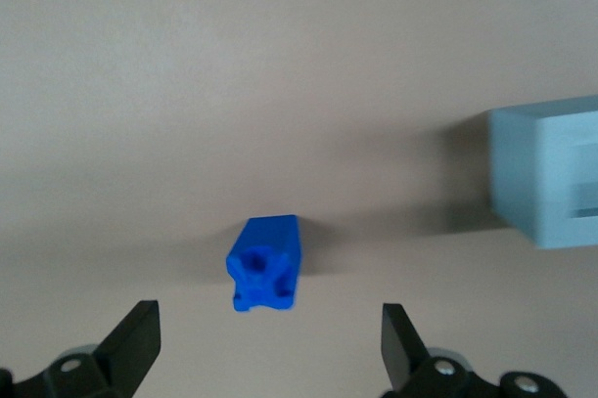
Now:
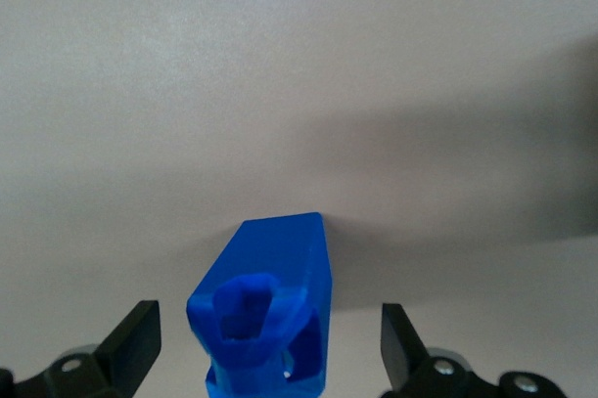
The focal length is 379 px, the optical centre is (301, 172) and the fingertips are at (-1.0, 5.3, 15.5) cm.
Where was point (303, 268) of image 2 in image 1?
[286, 244]
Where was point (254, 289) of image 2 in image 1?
[259, 254]
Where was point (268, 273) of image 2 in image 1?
[268, 246]
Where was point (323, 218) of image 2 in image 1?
[297, 219]
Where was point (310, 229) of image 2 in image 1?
[289, 224]
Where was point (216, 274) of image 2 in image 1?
[240, 246]
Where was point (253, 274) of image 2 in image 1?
[260, 246]
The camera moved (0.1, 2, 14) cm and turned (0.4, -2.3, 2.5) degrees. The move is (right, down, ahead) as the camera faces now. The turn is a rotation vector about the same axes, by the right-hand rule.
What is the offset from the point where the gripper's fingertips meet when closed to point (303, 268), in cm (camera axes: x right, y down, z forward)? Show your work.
Match in image 1: (286, 244)
Lens distortion: small
With the camera's turn undone = (286, 244) rotated by (-0.4, 2.3, -2.5) degrees = (304, 247)
Shift in y = 247 - 268 = -21 px
Pixels from centre = 247 - 172 = 75 px
Depth = (focal length · move down - pixels from centre · move ahead) / shift = (379 · 2 - 75 · 14) / (-21) = (758 - 1050) / (-21) = -292 / (-21) = 13.9 cm
Right of the camera = (x - centre x) · depth / focal length = (303 - 301) · 13.9 / 379 = 0.1 cm
Down from the camera = (y - centre y) · depth / focal length = (268 - 172) · 13.9 / 379 = 3.5 cm
From the fingertips = (right, down, depth) - fingertips = (0.1, 3.5, 13.9) - (-1.0, 5.3, 15.5) = (1.1, -1.8, -1.6) cm
Between the fingers? no
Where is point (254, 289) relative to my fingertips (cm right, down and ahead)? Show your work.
Match in image 1: (259, 254)
Lens distortion: small
With the camera's turn undone = (259, 254) rotated by (-0.4, 2.3, -2.5) degrees = (278, 258)
Shift in y = 258 - 289 = -31 px
Pixels from centre = 258 - 172 = 86 px
Depth = (focal length · move down - pixels from centre · move ahead) / shift = (379 · 2 - 86 · 14) / (-31) = (758 - 1204) / (-31) = -446 / (-31) = 14.4 cm
Right of the camera = (x - centre x) · depth / focal length = (254 - 301) · 14.4 / 379 = -1.8 cm
Down from the camera = (y - centre y) · depth / focal length = (289 - 172) · 14.4 / 379 = 4.4 cm
From the fingertips = (right, down, depth) - fingertips = (-1.8, 4.4, 14.4) - (-1.0, 5.3, 15.5) = (-0.8, -0.9, -1.1) cm
Between the fingers? maybe
